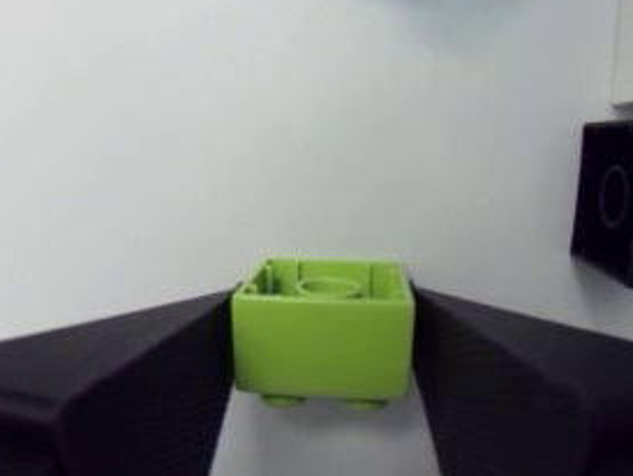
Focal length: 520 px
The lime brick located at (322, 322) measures 31 millimeters across.
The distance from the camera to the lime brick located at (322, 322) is 86 millimeters.
